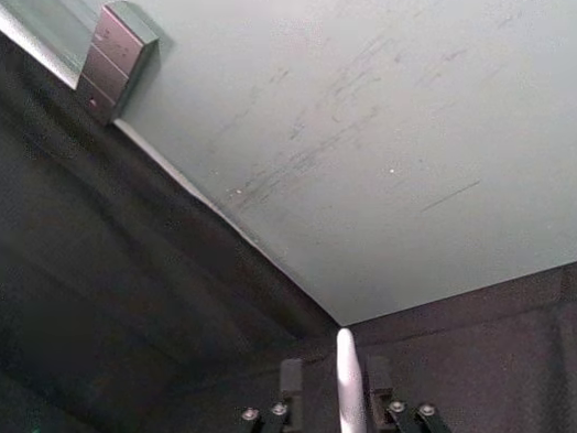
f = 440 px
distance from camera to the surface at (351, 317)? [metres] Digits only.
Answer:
1.046
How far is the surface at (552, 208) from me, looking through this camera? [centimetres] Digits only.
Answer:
64.4
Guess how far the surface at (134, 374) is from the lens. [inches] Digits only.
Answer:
36.9
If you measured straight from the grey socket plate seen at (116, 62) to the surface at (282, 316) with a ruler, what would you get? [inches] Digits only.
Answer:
25.3
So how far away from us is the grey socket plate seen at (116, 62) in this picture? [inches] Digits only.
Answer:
31.1
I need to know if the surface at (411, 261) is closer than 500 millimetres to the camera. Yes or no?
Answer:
no
